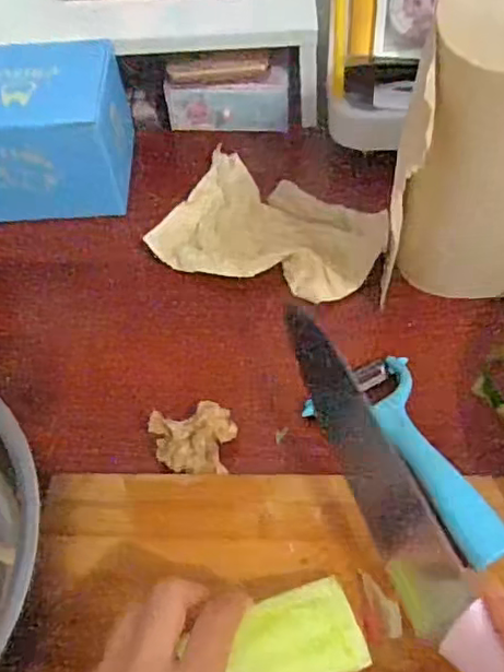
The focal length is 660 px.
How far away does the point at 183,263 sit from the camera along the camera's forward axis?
1.523 ft

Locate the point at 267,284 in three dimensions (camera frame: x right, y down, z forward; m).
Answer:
(0.011, -0.034, 0.451)

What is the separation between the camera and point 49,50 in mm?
479

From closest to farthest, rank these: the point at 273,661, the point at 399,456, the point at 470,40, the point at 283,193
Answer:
1. the point at 273,661
2. the point at 470,40
3. the point at 399,456
4. the point at 283,193

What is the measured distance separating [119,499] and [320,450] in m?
0.118

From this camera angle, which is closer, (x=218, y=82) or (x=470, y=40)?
(x=470, y=40)

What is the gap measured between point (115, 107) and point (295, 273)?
18.1 cm

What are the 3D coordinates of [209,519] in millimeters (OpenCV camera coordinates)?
(-24, 103, 361)

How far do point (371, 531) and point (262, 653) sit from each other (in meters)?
0.088

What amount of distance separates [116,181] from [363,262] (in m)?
0.185

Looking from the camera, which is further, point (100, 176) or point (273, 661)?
point (100, 176)

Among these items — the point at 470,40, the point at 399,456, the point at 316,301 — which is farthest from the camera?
the point at 316,301

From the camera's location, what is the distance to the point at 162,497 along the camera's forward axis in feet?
1.207

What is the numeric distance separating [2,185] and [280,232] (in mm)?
195

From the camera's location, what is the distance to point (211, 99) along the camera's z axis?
1.712 feet

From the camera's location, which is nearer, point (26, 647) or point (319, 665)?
point (319, 665)

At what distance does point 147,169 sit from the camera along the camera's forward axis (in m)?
0.532

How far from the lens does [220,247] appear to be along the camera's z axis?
46.9 cm

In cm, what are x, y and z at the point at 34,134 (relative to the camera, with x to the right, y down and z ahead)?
(-14.4, -13.2, 44.8)

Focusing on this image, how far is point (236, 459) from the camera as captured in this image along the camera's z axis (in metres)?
0.380

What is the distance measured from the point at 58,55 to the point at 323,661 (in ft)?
1.397

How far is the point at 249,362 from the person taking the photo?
423 millimetres

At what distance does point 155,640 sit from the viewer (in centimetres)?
25.0
